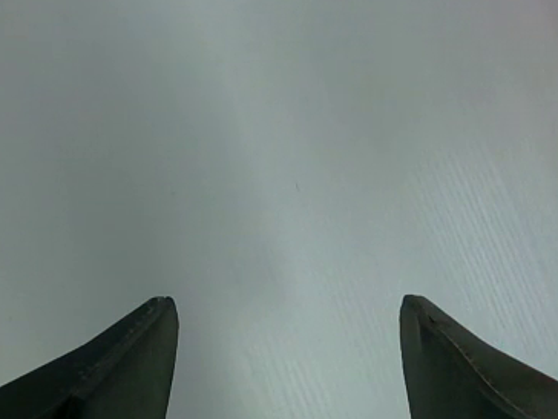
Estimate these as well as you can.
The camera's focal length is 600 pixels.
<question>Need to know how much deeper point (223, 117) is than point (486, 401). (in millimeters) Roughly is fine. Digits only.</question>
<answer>336</answer>
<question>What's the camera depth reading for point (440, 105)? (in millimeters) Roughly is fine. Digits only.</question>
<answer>434</answer>
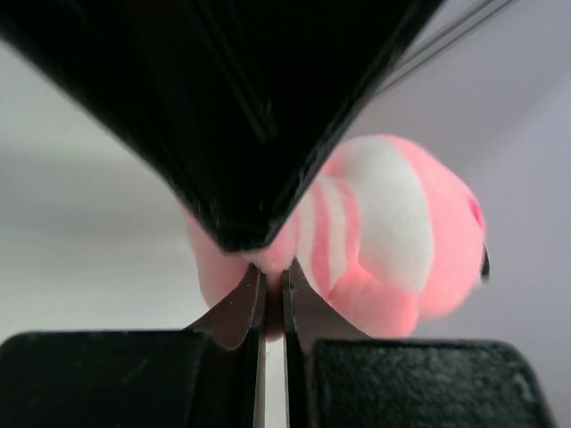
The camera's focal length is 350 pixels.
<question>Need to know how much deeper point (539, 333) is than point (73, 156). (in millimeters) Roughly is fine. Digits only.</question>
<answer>132</answer>
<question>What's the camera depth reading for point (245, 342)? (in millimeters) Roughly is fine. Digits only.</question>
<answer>67</answer>
